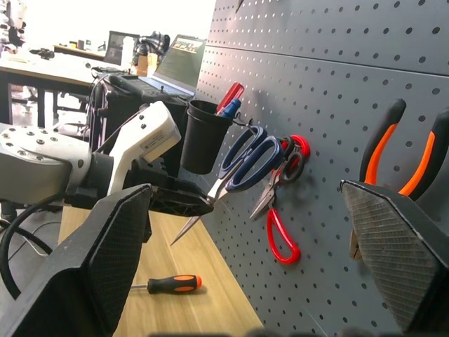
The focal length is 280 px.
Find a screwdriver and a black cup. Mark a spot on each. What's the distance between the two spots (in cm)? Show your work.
Screwdriver: pixel (179, 283), depth ≈ 42.8 cm
Black cup: pixel (206, 130), depth ≈ 46.0 cm
Difference across the image ≈ 24.6 cm
Depth difference = 46.0 - 42.8 = 3.2 cm
Distance = √(difference across the image² + depth difference²) = √(24.6² + 3.2²) = 24.8 cm
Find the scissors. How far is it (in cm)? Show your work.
Location: (223, 185)
Edge pixels: (208, 201), (273, 137)
Apparent size = √((273 - 208)² + (201 - 137)²) = 91 px
Actual size ≈ 9.9 cm
Depth = focal length × actual size / apparent size = 280 × 9.9 / 91 = 30.5 cm
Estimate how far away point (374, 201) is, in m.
0.086
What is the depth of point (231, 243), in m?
0.517
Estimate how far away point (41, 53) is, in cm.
147.8
